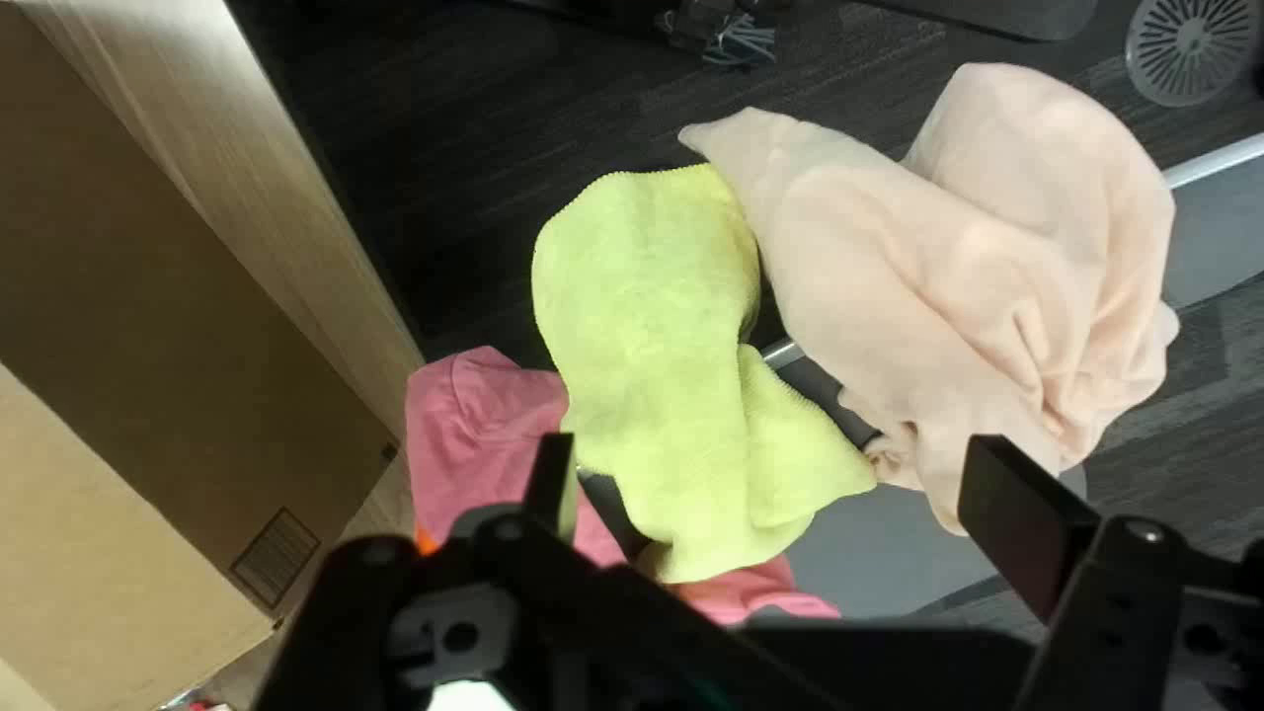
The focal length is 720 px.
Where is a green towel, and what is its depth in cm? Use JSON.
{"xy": [726, 455], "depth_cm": 28.7}
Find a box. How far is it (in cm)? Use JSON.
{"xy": [199, 450], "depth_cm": 46.6}
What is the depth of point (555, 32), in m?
1.252
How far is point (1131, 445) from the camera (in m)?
1.556
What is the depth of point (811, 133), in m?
0.313
